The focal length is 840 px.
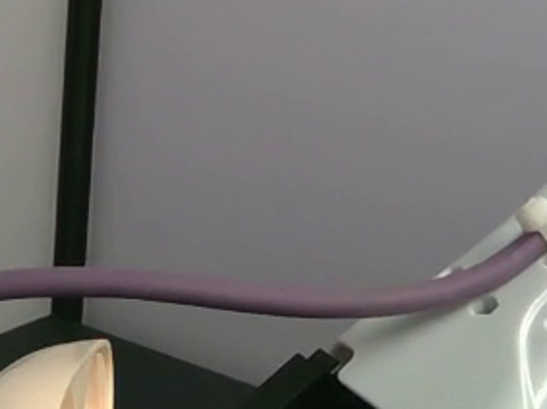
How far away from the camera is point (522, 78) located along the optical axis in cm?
76.7

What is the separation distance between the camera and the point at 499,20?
76.8cm

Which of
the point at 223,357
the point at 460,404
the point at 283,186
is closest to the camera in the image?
the point at 460,404

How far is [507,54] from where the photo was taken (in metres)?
0.77

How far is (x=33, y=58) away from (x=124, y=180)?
178 millimetres

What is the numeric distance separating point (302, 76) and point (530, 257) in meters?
0.67

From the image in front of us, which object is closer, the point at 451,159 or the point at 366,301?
the point at 366,301

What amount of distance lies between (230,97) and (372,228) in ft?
0.68

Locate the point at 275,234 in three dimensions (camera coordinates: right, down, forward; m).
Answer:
(0.000, 0.031, 0.911)

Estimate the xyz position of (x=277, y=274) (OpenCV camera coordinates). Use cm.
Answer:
(0.2, 7.5, 91.8)

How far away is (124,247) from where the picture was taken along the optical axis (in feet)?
3.31

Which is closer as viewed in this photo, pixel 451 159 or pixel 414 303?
pixel 414 303

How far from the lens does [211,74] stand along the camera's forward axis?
914mm

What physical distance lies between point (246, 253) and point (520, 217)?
0.72m

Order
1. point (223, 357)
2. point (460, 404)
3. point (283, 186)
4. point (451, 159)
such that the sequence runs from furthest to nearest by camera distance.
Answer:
1. point (223, 357)
2. point (283, 186)
3. point (451, 159)
4. point (460, 404)

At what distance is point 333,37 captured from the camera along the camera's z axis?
0.84 meters

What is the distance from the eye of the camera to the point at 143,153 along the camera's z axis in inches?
38.35

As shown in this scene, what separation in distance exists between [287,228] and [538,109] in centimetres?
28.2

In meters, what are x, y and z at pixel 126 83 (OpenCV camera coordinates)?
(-0.173, -0.142, 0.970)

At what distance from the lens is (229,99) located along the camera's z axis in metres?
0.91

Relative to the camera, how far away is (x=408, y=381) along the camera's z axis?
196 millimetres

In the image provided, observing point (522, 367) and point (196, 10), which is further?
point (196, 10)

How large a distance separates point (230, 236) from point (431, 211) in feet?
0.75
